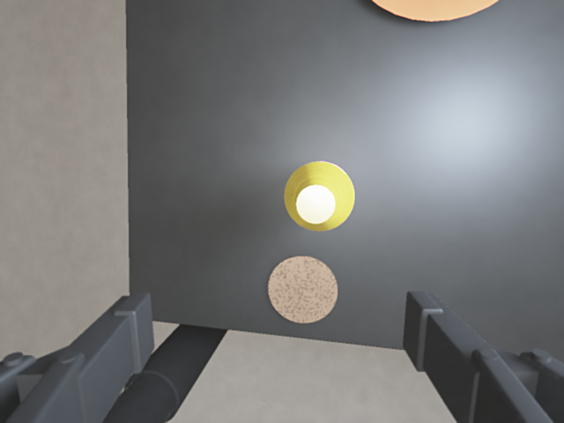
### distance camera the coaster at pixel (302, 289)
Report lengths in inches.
19.9

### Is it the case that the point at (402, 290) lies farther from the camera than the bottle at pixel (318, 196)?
Yes

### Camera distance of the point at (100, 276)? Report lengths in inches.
58.2

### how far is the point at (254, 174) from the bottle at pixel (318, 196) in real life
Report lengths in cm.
22.8

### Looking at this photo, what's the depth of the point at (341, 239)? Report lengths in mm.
493

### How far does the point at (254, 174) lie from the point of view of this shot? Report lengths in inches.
19.6

